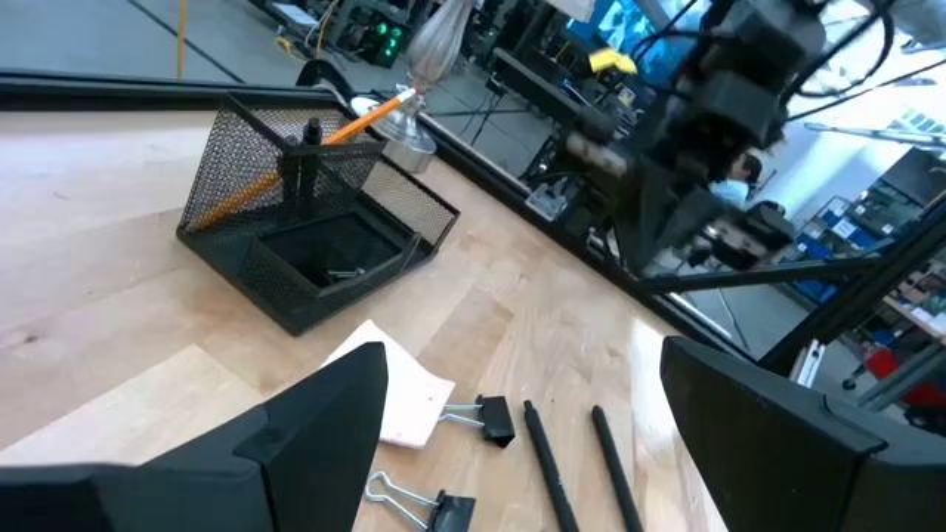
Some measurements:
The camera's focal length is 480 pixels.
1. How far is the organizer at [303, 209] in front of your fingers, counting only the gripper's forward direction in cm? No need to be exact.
Depth-wise, along the approach, the organizer at [303, 209] lies in front of the fingers by 22 centimeters.
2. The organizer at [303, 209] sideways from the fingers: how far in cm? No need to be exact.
The lateral shift required before the jaws line up with the organizer at [303, 209] is 13 centimeters left.
